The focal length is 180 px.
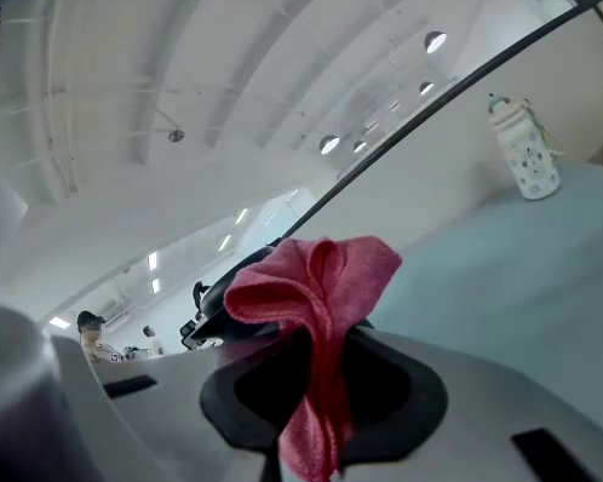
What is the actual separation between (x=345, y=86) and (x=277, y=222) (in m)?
4.620

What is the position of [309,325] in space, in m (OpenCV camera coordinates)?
(0.003, 0.041, 0.086)

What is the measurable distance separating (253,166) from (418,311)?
14.435 ft

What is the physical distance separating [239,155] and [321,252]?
4344mm

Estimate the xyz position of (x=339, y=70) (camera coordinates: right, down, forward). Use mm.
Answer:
(729, -3862, 3153)

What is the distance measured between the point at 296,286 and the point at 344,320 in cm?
3.1

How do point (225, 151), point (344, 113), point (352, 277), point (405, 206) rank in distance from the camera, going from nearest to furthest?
point (352, 277)
point (405, 206)
point (225, 151)
point (344, 113)

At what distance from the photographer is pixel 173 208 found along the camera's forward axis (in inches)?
104.39

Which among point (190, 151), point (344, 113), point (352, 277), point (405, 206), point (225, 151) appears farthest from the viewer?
point (344, 113)

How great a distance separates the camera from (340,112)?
15.216ft

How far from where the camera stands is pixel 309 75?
3.126m

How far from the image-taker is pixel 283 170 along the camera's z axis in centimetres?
471.6

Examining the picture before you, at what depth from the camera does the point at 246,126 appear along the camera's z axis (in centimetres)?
355.1

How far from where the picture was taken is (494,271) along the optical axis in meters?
0.169

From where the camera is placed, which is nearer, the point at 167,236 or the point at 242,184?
the point at 167,236

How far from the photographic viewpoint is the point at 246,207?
150.66 inches

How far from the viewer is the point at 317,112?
13.731 feet

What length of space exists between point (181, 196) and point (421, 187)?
337.8 centimetres

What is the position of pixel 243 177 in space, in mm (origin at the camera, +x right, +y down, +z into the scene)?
(-1257, -1348, 3794)

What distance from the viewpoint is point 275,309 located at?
0.313ft

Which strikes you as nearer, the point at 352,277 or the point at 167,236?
the point at 352,277

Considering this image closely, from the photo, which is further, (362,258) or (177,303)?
(177,303)

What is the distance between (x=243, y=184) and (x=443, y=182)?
390.2 centimetres
